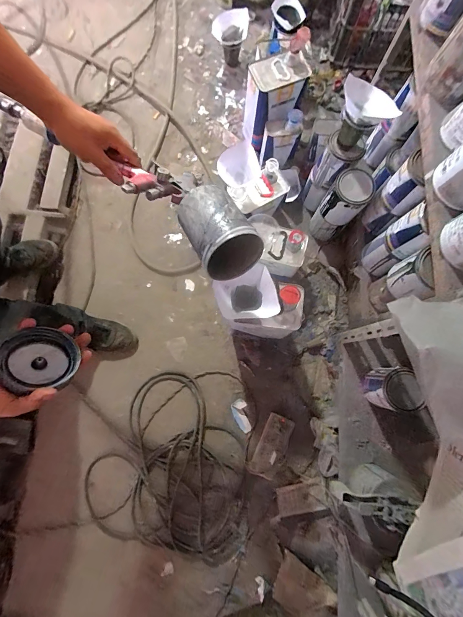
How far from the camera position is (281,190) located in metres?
0.924

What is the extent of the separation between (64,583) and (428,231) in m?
1.331

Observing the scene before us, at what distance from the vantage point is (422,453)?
822 millimetres

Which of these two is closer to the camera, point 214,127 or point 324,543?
point 324,543

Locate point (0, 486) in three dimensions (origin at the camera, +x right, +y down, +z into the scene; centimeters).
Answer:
(-69.7, 53.8, 89.1)

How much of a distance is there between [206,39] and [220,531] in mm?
1761

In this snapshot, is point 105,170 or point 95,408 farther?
point 95,408

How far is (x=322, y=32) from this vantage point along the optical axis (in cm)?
121.2

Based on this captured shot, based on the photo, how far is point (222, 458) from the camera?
90.5 centimetres

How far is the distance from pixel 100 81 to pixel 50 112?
1.042 meters

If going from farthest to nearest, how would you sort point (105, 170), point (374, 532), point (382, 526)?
point (374, 532) → point (382, 526) → point (105, 170)

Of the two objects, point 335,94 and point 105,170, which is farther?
point 335,94

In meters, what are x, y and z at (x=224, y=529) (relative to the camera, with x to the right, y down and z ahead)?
(-0.020, 0.648, 0.862)

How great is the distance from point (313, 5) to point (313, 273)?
44.69 inches

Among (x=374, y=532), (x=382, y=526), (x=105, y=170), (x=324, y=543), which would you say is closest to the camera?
(x=105, y=170)

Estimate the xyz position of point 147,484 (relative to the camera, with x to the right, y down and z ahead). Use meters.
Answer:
(-0.253, 0.529, 0.885)

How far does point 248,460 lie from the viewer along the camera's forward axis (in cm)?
89.1

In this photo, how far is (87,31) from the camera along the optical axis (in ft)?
3.907

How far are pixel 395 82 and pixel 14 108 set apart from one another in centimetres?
137.2

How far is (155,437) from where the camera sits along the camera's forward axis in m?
0.914

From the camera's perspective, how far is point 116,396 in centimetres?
95.6

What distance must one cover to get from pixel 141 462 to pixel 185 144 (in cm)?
113.2

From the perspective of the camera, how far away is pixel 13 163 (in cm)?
109.8
